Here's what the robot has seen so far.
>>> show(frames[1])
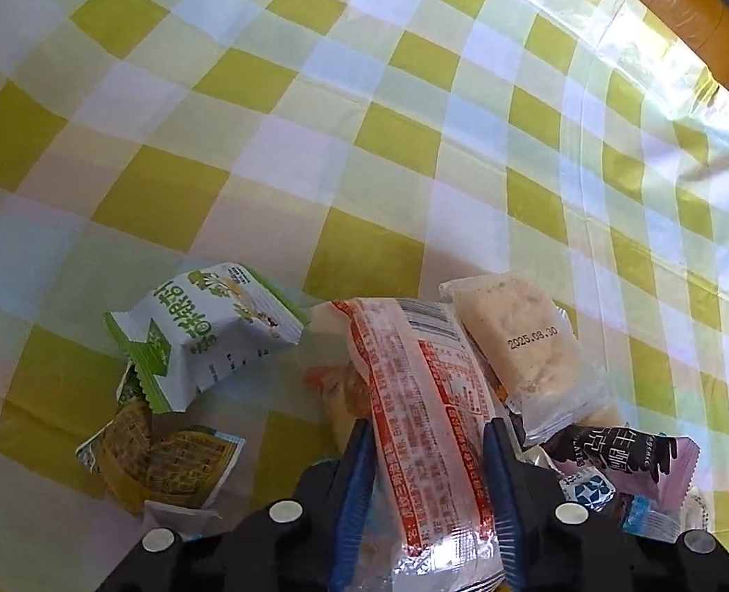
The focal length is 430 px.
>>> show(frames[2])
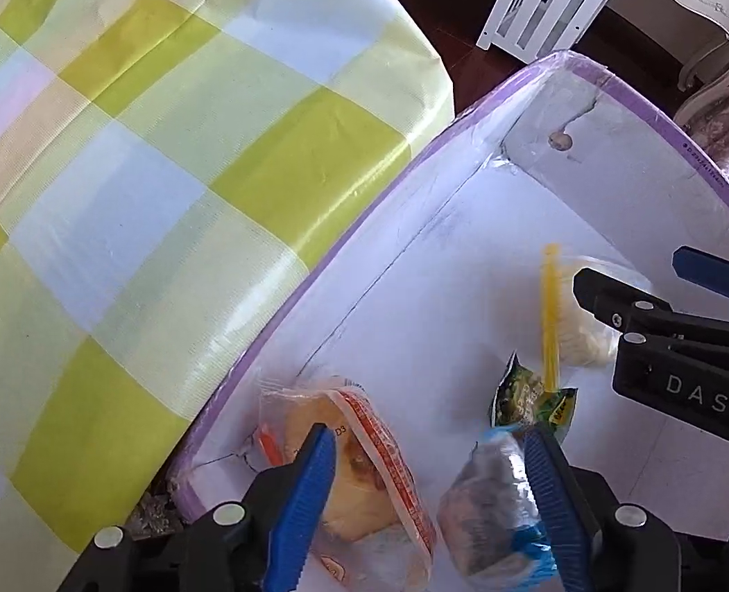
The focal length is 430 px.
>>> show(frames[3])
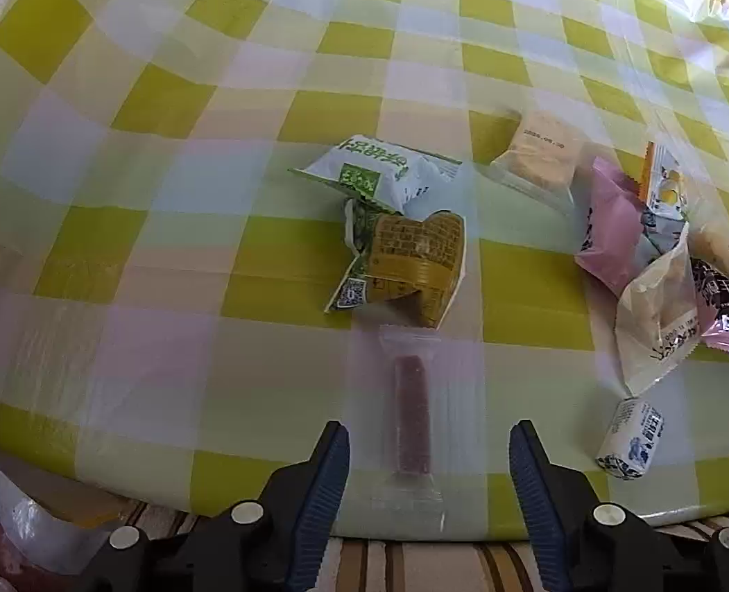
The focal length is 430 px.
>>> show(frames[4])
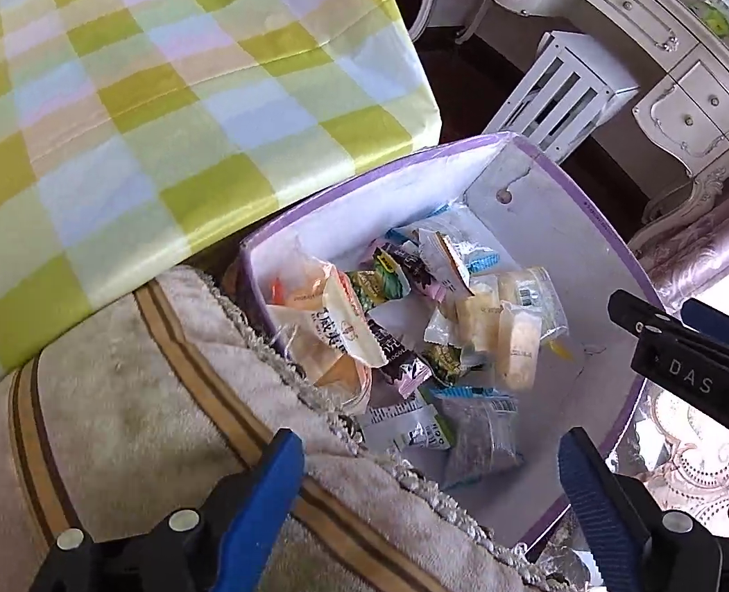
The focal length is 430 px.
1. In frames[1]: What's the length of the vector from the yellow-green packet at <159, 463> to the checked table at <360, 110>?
That's roughly 246 millimetres.
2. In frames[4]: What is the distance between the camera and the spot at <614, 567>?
It's roughly 61 millimetres from the lens.
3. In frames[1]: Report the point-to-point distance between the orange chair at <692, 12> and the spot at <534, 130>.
It's about 1176 millimetres.
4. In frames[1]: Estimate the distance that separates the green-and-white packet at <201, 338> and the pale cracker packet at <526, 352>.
It's about 126 millimetres.
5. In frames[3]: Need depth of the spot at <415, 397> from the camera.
About 164 millimetres from the camera.
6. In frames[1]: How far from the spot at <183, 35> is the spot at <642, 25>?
Just about 474 millimetres.
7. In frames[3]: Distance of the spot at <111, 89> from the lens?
Roughly 214 millimetres from the viewpoint.
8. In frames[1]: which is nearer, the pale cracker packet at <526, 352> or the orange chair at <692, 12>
Closer: the pale cracker packet
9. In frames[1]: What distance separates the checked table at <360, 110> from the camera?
The checked table at <360, 110> sits about 274 millimetres away.
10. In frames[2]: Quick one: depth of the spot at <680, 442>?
About 229 millimetres.
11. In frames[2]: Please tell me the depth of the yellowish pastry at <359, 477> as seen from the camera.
That's 176 millimetres.
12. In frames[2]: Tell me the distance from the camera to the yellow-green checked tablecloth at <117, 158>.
Maybe 124 millimetres.
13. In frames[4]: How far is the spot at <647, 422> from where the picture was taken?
It's 859 millimetres away.
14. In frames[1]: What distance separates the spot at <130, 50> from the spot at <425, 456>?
Best guess: 289 millimetres.
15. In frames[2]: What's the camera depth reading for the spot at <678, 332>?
Looks like 112 millimetres.
